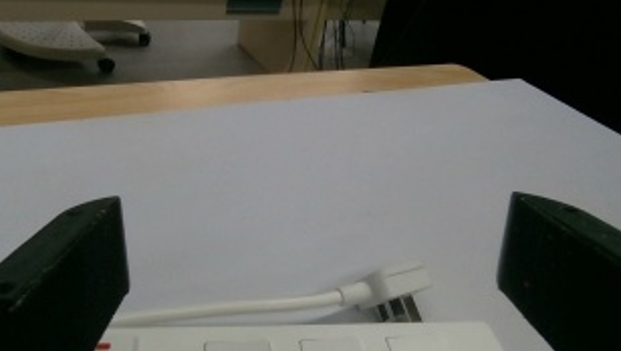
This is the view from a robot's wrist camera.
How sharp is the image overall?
Somewhat soft and grainy

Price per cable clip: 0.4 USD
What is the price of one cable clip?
One cable clip costs 0.4 USD.

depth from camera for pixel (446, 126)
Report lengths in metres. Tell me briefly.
Pixel (446, 126) appears at a camera distance of 0.487 m.

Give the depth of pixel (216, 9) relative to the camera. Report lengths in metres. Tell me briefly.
The camera sees pixel (216, 9) at a depth of 1.425 m.

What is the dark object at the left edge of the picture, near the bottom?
A black gripper finger

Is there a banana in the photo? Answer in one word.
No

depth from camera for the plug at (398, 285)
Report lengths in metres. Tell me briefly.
The depth of the plug at (398, 285) is 0.239 m.

